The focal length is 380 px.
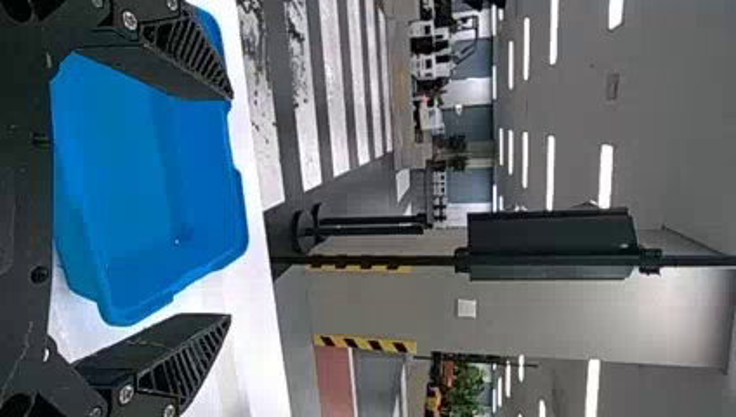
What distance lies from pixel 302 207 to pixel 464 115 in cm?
989.0

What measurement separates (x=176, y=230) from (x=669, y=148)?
3.523m

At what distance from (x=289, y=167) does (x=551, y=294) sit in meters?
1.933

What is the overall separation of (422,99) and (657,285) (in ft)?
25.317

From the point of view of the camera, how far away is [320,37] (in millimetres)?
3220

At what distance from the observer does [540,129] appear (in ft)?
22.476

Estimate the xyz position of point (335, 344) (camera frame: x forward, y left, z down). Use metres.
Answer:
(2.847, 0.246, 1.047)

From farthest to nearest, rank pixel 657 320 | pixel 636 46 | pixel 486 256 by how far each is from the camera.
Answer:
pixel 636 46
pixel 657 320
pixel 486 256

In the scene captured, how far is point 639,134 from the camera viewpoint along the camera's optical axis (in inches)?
130.54

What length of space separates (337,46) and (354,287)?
2380mm

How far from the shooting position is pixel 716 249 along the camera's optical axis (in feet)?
7.717

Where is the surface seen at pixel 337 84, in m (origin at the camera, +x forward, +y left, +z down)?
(3.667, 0.300, -1.201)

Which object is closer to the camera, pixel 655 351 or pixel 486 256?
pixel 486 256

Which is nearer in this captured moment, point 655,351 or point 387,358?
point 655,351

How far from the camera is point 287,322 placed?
249.1 cm

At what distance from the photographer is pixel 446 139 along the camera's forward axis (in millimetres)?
11863

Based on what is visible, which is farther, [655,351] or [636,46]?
[636,46]

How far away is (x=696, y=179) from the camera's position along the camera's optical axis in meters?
2.543

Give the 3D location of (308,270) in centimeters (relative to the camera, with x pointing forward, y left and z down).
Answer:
(279.1, 44.7, 46.8)

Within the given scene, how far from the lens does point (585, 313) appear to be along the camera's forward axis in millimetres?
2394

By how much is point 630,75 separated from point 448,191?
865.0 centimetres

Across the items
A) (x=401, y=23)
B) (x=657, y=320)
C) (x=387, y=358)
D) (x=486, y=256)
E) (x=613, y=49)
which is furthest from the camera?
(x=401, y=23)

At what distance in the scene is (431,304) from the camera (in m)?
2.623
